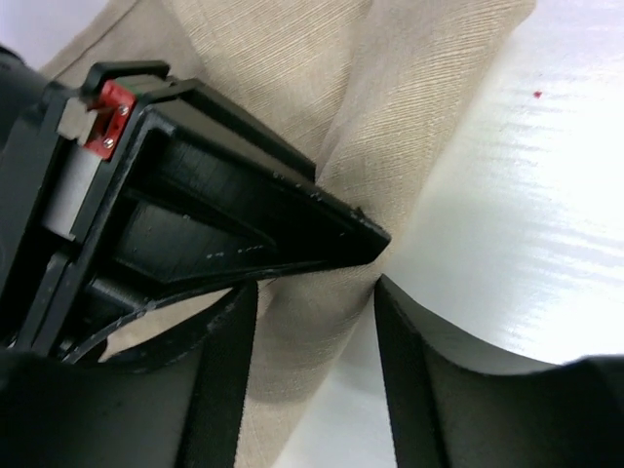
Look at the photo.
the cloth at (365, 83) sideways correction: Right: 1.9 centimeters.
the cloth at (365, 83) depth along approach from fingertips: 5.0 centimeters.
